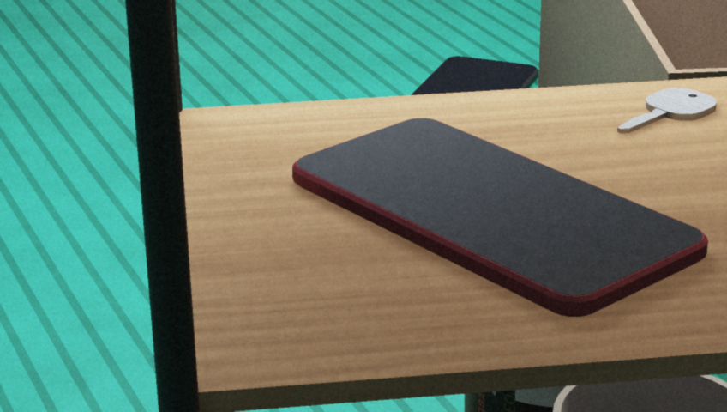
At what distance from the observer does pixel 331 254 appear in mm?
615

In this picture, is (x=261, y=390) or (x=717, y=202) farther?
(x=717, y=202)

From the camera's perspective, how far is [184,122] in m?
0.73

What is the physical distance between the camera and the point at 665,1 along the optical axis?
1240mm

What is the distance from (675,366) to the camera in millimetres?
547

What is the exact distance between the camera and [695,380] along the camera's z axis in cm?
67.3

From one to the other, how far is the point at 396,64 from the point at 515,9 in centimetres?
17.1

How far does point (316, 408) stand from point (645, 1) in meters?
0.51

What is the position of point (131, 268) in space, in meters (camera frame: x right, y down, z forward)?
(-0.143, 0.038, 1.023)

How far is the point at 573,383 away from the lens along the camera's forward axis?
545mm

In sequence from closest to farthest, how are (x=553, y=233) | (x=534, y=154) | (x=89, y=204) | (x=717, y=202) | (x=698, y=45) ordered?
1. (x=553, y=233)
2. (x=717, y=202)
3. (x=534, y=154)
4. (x=89, y=204)
5. (x=698, y=45)

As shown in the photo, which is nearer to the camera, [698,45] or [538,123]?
[538,123]

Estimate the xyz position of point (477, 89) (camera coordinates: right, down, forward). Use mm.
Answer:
(87, -88, 1260)

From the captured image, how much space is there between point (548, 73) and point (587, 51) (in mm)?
161

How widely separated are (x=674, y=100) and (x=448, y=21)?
701mm

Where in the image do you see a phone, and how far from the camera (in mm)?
(502, 215), 624 mm

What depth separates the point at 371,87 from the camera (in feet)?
4.23

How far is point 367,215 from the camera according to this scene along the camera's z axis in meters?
0.64
